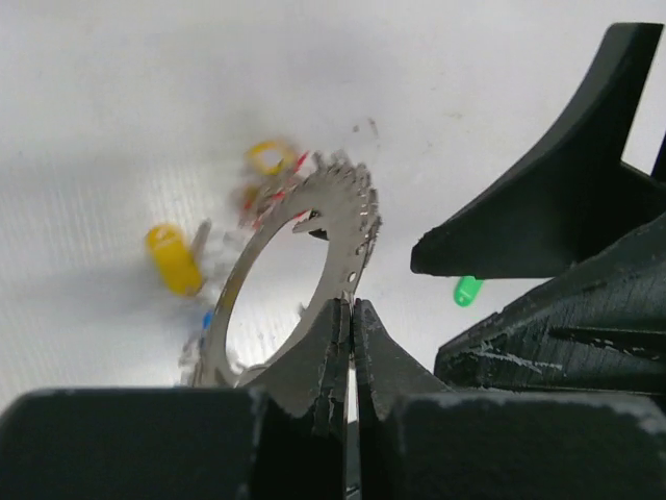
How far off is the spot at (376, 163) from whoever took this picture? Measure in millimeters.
372
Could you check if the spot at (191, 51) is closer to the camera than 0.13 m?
no
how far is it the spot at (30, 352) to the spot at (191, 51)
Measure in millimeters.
218
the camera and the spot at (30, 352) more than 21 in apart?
no
